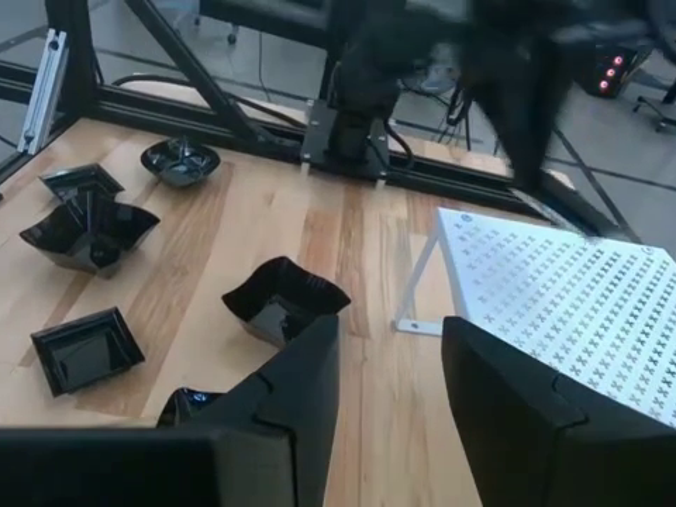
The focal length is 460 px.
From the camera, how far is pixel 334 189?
2.042 feet

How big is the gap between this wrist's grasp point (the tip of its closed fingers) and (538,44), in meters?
0.198

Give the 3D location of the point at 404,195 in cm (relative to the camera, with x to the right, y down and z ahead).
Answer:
(9.5, -8.2, 64.9)

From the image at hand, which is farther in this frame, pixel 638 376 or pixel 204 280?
pixel 204 280

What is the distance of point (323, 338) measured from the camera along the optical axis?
9.1 centimetres

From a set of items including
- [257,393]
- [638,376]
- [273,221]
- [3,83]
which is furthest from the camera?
[3,83]

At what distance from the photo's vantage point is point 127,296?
0.412 meters

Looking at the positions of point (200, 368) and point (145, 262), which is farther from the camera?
point (145, 262)

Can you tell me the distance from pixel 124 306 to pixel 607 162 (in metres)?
3.654

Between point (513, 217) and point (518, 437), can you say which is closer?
point (518, 437)

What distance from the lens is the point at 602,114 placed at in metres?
4.174

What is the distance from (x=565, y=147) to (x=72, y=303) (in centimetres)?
363.6

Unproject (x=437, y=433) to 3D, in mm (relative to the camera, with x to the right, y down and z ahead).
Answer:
(82, 147, 372)

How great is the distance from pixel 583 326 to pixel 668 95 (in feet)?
18.095

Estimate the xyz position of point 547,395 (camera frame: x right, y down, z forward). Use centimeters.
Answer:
(3.1, 2.1, 6.7)

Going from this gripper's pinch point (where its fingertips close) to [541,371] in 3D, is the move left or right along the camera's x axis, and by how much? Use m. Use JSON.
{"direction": "right", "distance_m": 0.021}

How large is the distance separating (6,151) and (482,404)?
0.625 meters

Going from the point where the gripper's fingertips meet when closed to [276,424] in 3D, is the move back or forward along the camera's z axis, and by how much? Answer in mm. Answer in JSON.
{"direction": "back", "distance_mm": 50}

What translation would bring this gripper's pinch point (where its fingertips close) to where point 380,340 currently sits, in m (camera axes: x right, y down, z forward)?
(0.028, 0.063, 0.326)

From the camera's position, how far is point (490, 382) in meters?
0.077

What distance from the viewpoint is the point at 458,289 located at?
0.306 metres

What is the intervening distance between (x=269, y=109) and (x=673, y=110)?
5.158 meters

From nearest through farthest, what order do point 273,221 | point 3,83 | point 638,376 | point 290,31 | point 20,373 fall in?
point 638,376 → point 20,373 → point 273,221 → point 3,83 → point 290,31

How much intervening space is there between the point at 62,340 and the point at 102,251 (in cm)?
10.4

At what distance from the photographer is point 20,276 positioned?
403 mm

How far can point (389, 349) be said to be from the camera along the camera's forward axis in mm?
428

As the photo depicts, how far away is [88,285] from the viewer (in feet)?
1.356
